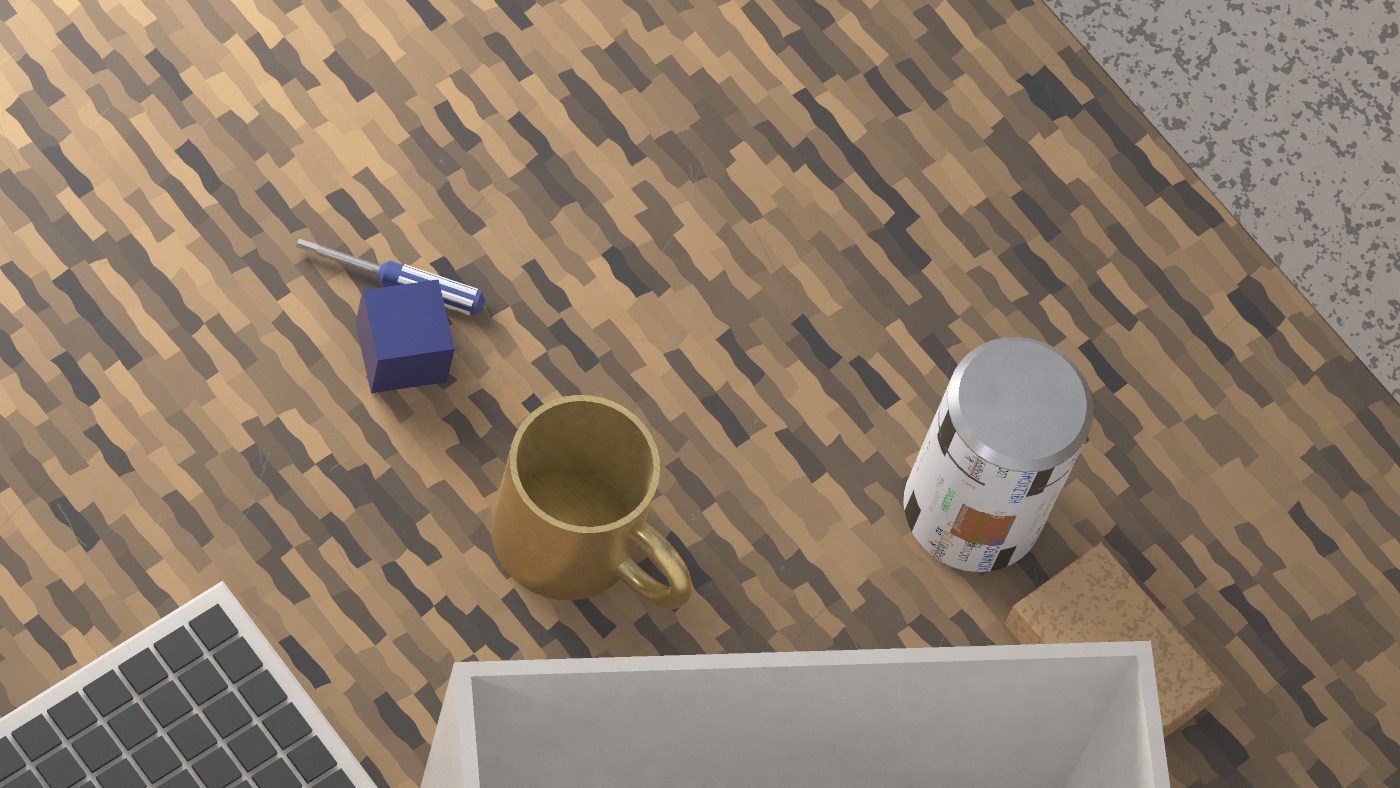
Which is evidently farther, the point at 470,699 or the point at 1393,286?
the point at 1393,286

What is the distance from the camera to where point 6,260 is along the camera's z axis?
260.6 cm

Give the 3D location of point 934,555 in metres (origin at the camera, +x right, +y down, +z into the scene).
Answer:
(0.108, 0.074, 2.602)

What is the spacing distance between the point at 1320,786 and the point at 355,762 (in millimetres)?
444

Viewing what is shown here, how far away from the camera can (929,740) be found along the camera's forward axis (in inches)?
97.86

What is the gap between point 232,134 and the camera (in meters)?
2.650

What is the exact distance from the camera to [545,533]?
2.516 metres

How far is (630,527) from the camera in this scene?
2.519 meters

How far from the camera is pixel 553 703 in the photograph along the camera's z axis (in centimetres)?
240.4

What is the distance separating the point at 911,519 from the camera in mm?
2602

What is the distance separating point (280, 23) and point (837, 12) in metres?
0.269

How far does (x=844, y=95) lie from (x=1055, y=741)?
371 mm

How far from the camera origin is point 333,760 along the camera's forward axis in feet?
8.224

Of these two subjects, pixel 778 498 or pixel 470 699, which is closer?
pixel 470 699

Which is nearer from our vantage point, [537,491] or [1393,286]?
[537,491]

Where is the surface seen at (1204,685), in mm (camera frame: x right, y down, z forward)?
(230, 133, 2576)

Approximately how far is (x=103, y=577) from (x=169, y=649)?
0.053 m
